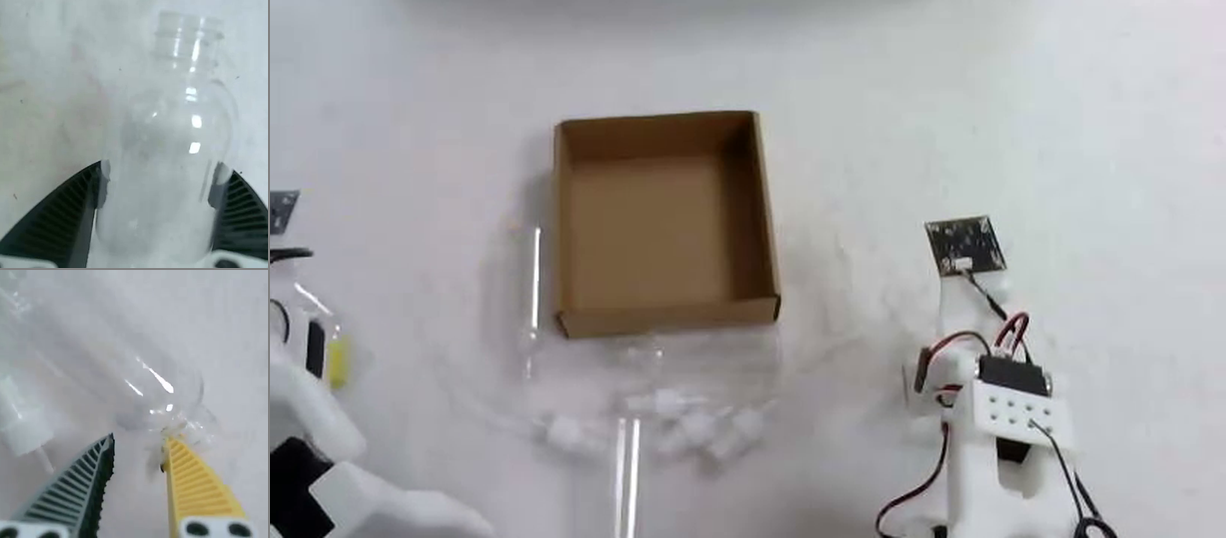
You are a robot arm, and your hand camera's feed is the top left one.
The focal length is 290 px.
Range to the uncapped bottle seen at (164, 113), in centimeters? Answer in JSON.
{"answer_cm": 12.6}

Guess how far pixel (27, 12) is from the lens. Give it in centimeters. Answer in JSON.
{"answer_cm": 12.5}

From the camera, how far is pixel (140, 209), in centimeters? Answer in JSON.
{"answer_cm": 13.5}

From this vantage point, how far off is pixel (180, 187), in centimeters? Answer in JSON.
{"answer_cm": 13.3}

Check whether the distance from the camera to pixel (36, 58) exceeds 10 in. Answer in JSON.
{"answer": false}

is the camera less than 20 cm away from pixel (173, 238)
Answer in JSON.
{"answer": true}

